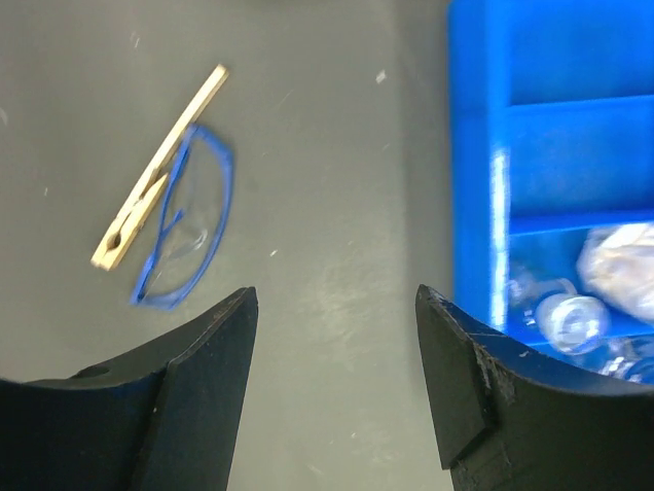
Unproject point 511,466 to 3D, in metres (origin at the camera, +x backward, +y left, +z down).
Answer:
(-0.069, -0.032, 0.039)

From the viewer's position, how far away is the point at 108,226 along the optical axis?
32.1cm

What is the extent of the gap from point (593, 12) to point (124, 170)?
37.4 cm

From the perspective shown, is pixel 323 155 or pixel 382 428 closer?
pixel 323 155

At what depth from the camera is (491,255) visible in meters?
0.245

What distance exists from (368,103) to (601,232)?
0.208 metres

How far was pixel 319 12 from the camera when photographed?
0.292m

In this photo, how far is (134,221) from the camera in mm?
307

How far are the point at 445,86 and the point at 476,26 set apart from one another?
69 millimetres

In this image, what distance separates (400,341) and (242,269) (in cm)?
14.9

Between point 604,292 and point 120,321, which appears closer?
point 604,292

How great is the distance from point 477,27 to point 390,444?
344mm

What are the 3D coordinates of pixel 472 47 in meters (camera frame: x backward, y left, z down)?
(-0.246, -0.090, -0.122)

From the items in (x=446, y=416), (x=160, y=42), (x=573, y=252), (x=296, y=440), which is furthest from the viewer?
(x=296, y=440)

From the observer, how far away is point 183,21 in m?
0.291

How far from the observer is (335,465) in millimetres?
374

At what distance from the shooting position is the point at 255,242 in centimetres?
32.7

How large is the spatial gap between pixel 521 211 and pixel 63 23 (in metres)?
0.375

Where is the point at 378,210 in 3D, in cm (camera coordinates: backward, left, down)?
(-32.4, -4.2, -2.8)

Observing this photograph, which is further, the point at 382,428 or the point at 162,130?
the point at 382,428

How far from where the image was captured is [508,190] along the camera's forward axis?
0.319m

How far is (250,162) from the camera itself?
313mm

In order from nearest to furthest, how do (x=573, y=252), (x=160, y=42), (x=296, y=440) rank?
1. (x=160, y=42)
2. (x=573, y=252)
3. (x=296, y=440)
